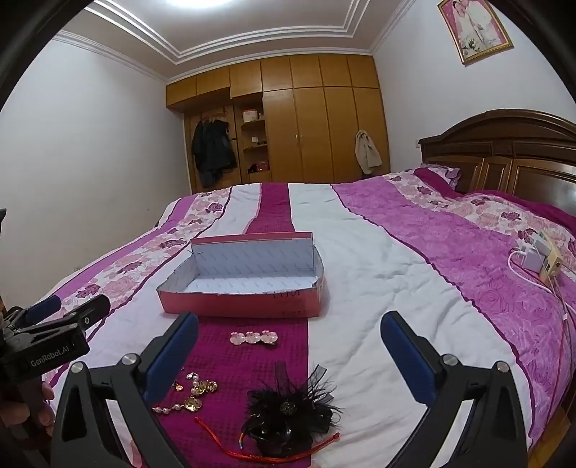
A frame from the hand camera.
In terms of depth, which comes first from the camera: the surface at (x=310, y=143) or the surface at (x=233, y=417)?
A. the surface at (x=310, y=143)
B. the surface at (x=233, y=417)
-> B.
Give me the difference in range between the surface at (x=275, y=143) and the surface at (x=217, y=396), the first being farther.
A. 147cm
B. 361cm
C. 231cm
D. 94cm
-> C.
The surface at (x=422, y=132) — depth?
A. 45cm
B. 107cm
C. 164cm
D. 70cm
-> C.
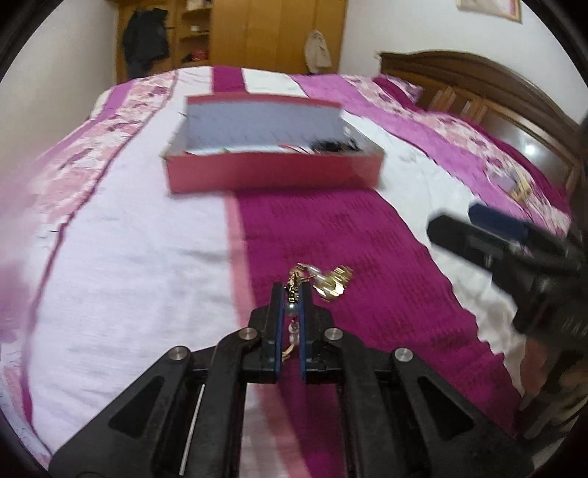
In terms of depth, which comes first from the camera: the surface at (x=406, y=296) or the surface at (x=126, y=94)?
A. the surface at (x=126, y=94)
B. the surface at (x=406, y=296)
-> B.
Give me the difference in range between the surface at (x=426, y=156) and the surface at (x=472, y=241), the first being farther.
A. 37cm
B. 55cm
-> A.
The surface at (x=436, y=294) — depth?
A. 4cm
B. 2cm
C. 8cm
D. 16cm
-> D.
